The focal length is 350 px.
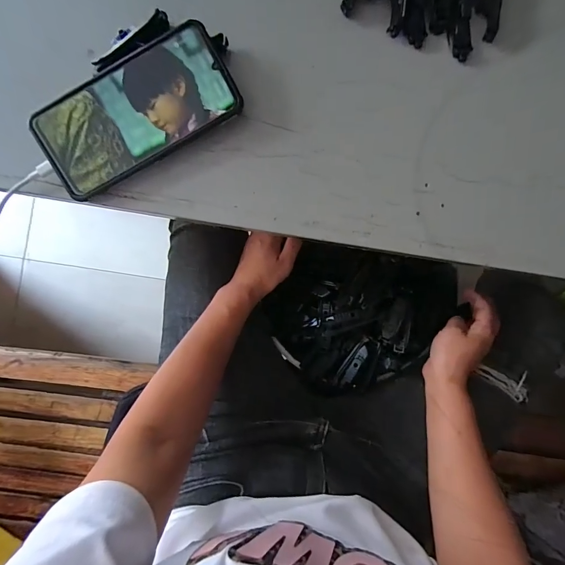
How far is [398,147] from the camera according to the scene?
31.2 cm

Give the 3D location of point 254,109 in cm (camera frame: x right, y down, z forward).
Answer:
(-2.5, -15.3, 30.9)

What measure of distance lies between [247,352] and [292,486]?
18.4cm

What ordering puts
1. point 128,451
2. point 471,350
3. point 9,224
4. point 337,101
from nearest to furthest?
1. point 128,451
2. point 337,101
3. point 471,350
4. point 9,224

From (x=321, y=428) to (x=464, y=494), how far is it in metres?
0.150

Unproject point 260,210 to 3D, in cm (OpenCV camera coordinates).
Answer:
(-2.0, -6.5, 31.4)

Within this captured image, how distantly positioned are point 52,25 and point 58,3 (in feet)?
0.088

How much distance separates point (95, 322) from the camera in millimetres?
865

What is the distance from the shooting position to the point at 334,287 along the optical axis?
44.1cm

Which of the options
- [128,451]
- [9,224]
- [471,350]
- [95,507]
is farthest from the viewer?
[9,224]

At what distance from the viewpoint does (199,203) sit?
0.313 metres

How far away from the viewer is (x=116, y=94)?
0.968 feet

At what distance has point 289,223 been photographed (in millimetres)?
314

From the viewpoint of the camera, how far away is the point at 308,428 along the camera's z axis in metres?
0.398

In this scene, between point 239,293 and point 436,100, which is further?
point 239,293

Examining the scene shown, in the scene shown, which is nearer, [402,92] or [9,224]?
[402,92]

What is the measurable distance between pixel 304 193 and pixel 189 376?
0.679 ft

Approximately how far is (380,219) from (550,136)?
167mm

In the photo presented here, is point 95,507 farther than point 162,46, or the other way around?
point 162,46

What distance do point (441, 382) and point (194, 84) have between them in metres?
0.393

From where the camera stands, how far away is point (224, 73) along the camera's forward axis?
0.968 ft

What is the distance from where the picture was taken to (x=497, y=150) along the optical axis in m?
0.313

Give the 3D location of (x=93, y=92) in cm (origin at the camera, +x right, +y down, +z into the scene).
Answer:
(-15.9, -16.0, 29.3)
